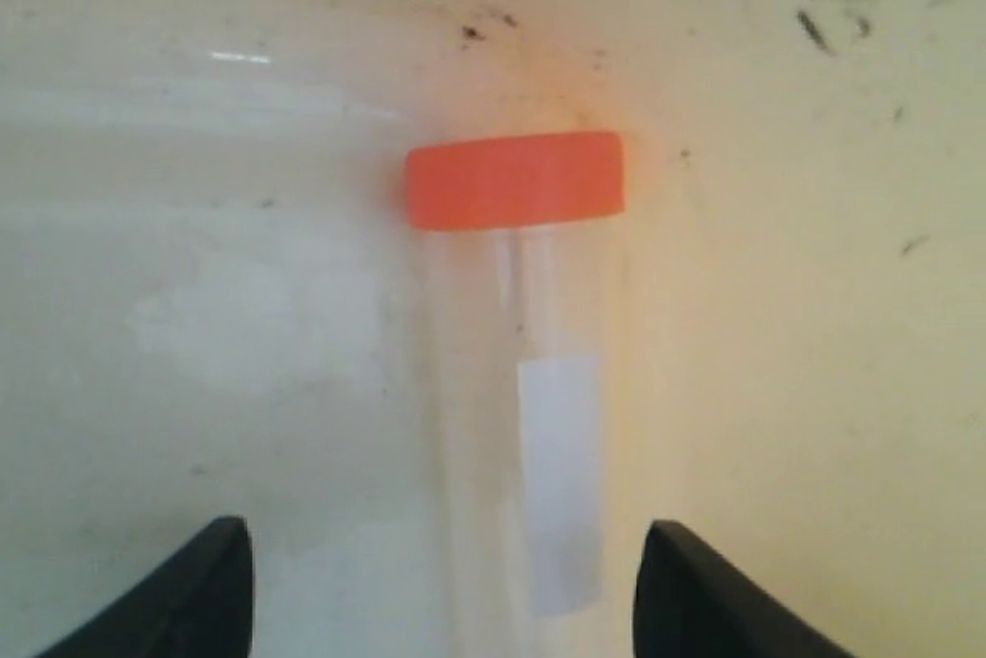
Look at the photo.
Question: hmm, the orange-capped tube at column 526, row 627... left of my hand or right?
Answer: right

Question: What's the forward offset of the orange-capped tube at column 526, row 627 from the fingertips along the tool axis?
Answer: roughly 2.7 centimetres

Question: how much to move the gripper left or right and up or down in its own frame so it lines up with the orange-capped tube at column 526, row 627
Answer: 1.4 centimetres right and 3.1 centimetres down

